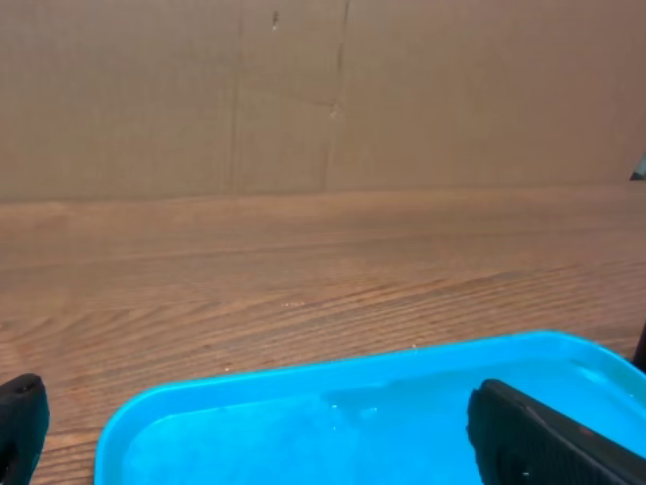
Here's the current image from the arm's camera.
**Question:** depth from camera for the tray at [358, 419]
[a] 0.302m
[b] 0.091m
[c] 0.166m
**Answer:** [a] 0.302m

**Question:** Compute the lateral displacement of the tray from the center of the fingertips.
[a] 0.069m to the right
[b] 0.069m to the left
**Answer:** [a] 0.069m to the right

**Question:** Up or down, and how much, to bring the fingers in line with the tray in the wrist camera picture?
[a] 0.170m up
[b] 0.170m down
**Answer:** [b] 0.170m down

